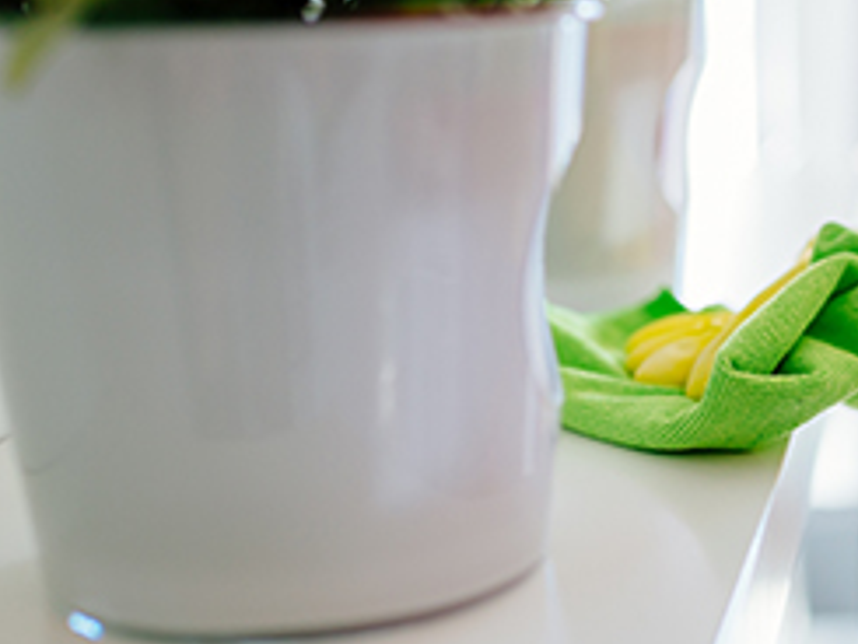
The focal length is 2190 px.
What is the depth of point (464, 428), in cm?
49.6
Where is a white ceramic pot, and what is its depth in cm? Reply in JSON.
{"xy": [271, 309], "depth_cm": 46.4}
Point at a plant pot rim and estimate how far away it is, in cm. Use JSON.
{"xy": [299, 26], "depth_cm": 44.2}
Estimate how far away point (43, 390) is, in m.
0.479
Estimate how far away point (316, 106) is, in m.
0.449
